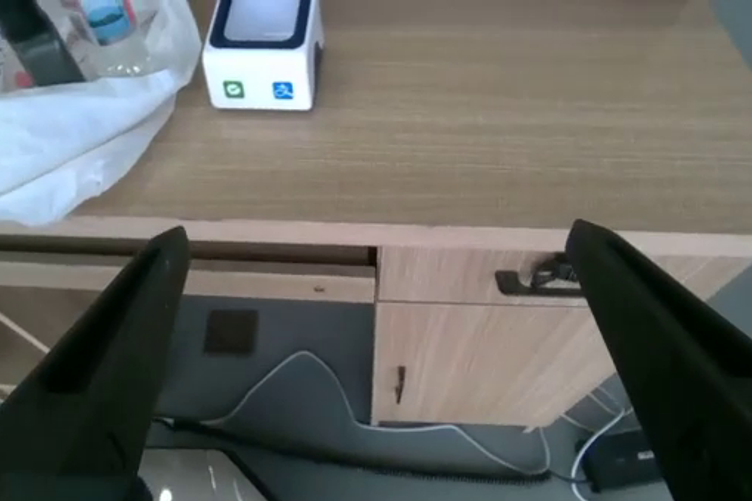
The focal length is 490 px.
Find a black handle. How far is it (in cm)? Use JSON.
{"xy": [539, 277], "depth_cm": 45.1}
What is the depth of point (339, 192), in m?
0.405
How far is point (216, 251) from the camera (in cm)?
50.2
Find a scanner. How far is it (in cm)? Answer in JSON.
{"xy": [260, 59], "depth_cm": 41.8}
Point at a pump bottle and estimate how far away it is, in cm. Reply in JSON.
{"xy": [27, 43], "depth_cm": 36.2}
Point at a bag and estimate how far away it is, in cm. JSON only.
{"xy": [15, 126], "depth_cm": 35.5}
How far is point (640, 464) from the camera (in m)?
0.928
